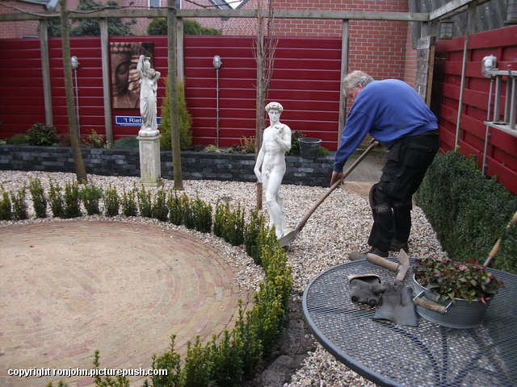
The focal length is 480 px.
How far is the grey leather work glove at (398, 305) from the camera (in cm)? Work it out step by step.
Edges: (372, 317), (417, 317)
True size across the view ≈ 24.3 cm
Apparent size = 417 - 372 = 45 px
Distance = focal length * true size / apparent size = 480 * 24.3 / 45 = 259.2 cm
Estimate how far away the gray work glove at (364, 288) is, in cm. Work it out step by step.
Edges: (350, 290), (384, 290)
True size across the view ≈ 19.2 cm
Apparent size = 384 - 350 = 34 px
Distance = focal length * true size / apparent size = 480 * 19.2 / 34 = 271.1 cm
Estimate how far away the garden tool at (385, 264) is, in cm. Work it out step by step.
Edges: (366, 253), (403, 281)
True size across the view ≈ 29.8 cm
Apparent size = sqrt((403 - 366)^2 + (281 - 253)^2) = 46 px
Distance = focal length * true size / apparent size = 480 * 29.8 / 46 = 311.0 cm
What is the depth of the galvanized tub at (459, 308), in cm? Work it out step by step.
Edges: (413, 291), (486, 314)
True size across the view ≈ 38.9 cm
Apparent size = sqrt((486 - 413)^2 + (314 - 291)^2) = 77 px
Distance = focal length * true size / apparent size = 480 * 38.9 / 77 = 242.5 cm
